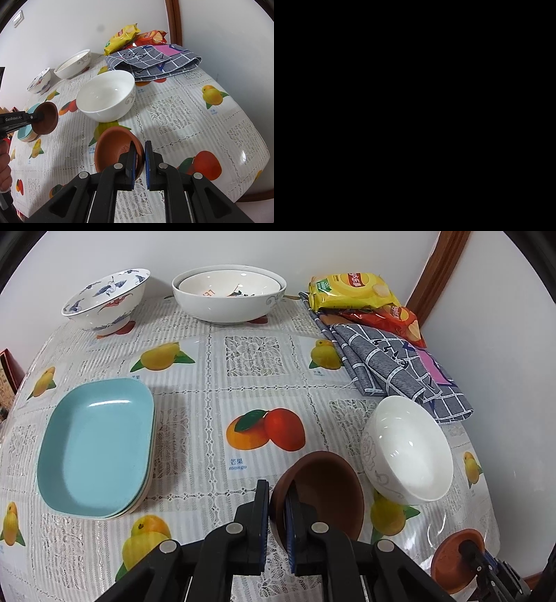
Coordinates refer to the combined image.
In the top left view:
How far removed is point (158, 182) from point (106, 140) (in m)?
0.084

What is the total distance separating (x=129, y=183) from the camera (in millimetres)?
62

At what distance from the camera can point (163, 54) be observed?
1.006 ft

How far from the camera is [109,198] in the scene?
0.148 feet

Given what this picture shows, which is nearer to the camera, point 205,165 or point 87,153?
point 205,165

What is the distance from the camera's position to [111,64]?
255 millimetres

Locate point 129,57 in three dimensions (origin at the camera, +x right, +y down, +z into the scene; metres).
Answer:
(-0.023, -0.174, 0.332)

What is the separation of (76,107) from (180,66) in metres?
0.297

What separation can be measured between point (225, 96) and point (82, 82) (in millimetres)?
435

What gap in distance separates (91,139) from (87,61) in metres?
0.350

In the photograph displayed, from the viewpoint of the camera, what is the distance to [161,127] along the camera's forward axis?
193 millimetres

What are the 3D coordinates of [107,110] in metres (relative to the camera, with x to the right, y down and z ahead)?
(-0.045, -0.002, 0.166)

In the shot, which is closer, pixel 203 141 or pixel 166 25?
pixel 203 141

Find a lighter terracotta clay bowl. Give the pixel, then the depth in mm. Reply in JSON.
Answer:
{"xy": [114, 147], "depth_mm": 132}

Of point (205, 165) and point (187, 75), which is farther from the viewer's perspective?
point (187, 75)

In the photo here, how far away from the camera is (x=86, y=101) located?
0.718ft

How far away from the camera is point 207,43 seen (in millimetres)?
334

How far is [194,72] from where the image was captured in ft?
0.906
